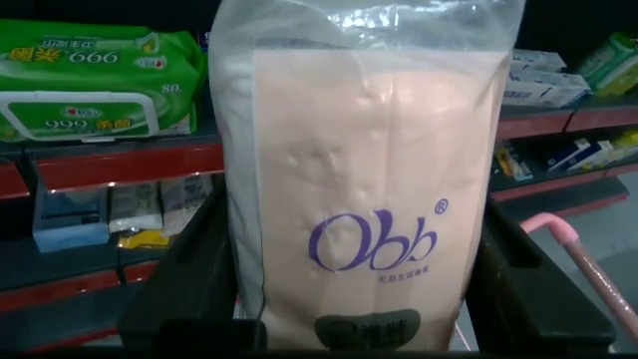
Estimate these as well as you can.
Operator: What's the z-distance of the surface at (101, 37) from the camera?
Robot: roughly 28.7 centimetres
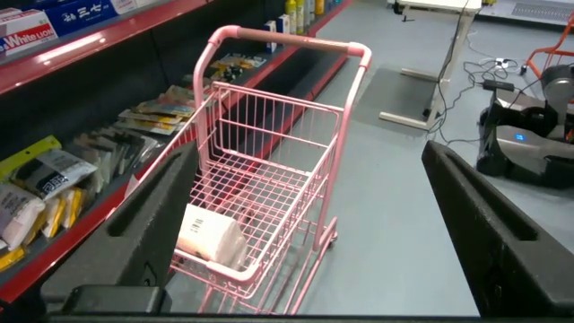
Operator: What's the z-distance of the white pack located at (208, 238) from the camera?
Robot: roughly 48.1 centimetres
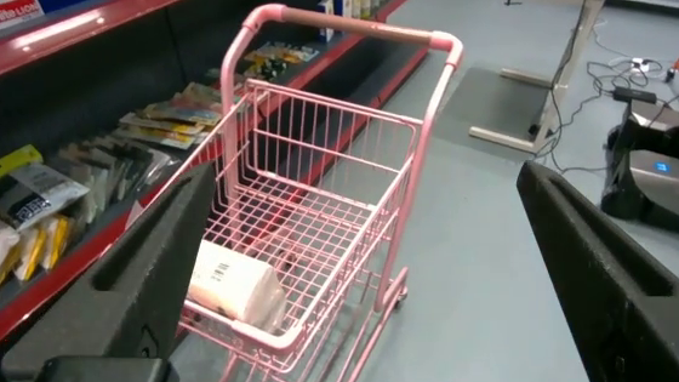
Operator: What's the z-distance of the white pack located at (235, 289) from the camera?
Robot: roughly 47.8 centimetres
